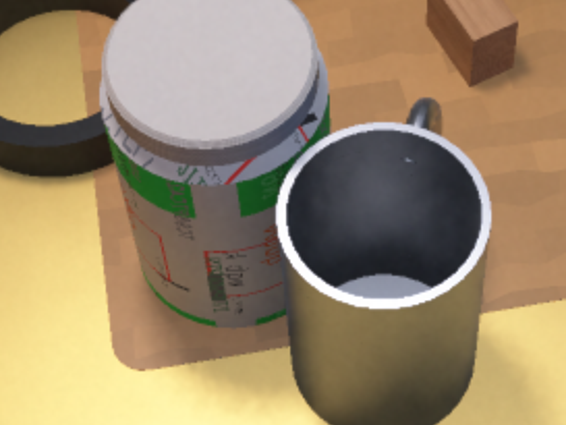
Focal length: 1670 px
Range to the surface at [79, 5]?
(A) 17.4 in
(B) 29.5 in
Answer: (B) 29.5 in
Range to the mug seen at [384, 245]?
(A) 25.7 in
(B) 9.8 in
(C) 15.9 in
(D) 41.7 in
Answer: (A) 25.7 in
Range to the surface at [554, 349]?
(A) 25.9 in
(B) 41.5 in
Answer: (A) 25.9 in
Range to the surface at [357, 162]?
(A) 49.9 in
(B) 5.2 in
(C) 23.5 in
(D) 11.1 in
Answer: (C) 23.5 in
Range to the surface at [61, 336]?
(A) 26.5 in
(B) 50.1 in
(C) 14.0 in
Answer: (A) 26.5 in
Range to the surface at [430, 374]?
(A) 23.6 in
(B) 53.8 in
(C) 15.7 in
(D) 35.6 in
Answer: (A) 23.6 in
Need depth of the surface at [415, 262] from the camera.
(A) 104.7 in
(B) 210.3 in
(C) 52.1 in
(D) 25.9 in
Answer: (D) 25.9 in
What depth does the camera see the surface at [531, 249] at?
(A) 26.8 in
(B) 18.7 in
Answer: (A) 26.8 in
